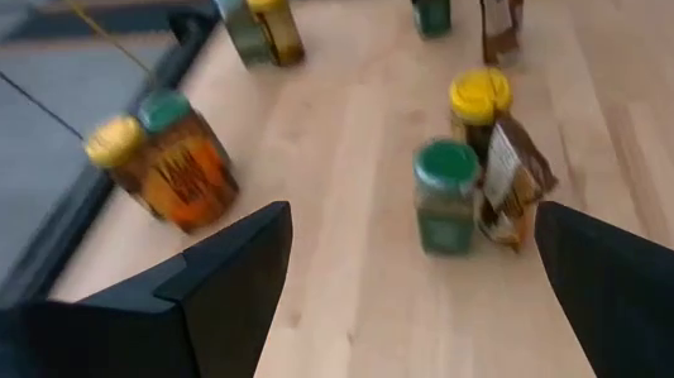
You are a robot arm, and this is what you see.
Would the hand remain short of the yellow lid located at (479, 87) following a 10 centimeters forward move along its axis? yes
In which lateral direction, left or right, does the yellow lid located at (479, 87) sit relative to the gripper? Right!
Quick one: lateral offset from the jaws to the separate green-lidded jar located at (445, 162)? Should be 3.8 centimeters right.
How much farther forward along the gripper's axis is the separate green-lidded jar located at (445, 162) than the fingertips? Roughly 16.9 centimeters.
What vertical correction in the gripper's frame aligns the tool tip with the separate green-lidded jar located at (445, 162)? Move 4.7 centimeters down.
